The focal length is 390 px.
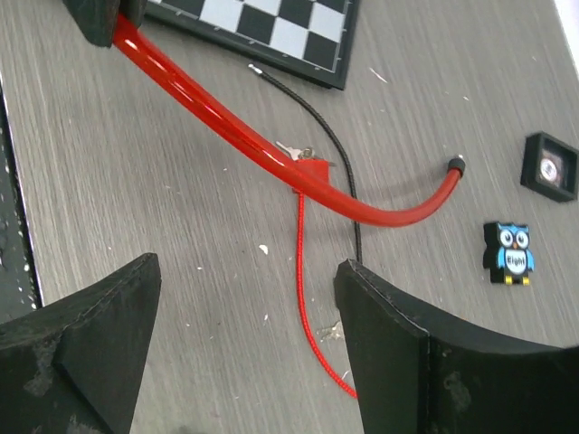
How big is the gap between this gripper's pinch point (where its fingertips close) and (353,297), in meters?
0.04

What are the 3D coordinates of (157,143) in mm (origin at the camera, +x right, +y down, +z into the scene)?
(-119, -67, 345)

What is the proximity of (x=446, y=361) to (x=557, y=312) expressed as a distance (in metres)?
0.52

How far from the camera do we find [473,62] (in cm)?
51.0

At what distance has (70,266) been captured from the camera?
0.991 feet

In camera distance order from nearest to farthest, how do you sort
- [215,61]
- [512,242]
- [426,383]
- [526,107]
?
[426,383], [215,61], [512,242], [526,107]

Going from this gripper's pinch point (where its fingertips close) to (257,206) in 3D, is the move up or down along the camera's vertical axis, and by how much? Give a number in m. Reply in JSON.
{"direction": "up", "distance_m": 0.027}

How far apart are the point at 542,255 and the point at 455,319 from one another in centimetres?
49.0

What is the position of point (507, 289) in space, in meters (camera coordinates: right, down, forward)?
(0.248, 0.084, 0.468)

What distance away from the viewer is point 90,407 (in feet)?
0.27

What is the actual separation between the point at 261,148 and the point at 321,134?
23.2cm

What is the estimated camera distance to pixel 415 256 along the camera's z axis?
42.9 cm

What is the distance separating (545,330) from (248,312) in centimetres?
36.3

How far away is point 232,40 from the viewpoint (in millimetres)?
367

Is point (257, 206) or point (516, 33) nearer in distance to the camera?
point (257, 206)

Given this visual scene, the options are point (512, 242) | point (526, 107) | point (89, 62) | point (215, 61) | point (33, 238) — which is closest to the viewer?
point (33, 238)

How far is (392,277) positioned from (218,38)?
0.29m

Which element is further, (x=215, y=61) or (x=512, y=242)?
(x=512, y=242)

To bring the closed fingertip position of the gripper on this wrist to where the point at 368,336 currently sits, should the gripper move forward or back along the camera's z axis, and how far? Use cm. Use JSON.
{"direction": "back", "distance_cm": 3.9}

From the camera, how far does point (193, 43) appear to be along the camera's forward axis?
373mm

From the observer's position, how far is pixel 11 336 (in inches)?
2.67

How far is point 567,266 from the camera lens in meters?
0.51

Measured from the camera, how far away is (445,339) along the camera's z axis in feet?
0.23

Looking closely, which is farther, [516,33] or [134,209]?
[516,33]

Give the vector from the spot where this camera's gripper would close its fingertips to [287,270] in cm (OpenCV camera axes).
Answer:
(1.3, 3.4, 22.3)

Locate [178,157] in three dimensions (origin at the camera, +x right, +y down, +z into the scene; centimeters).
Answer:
(-10.2, -5.4, 35.0)
